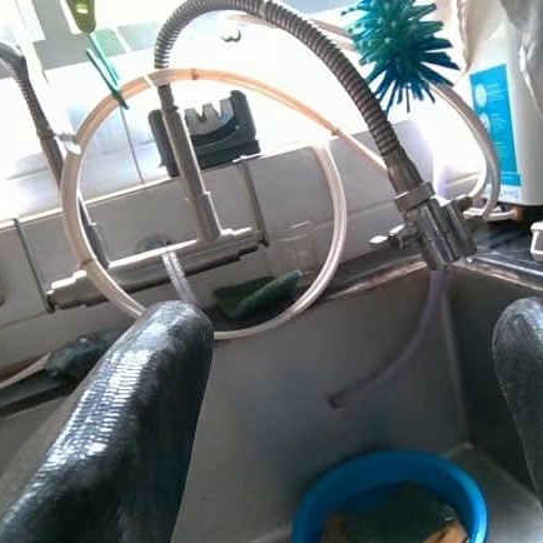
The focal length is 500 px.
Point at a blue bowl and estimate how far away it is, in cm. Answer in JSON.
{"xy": [389, 468], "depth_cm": 47.3}
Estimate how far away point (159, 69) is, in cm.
37.4
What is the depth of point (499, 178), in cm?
33.3
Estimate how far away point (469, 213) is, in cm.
32.4
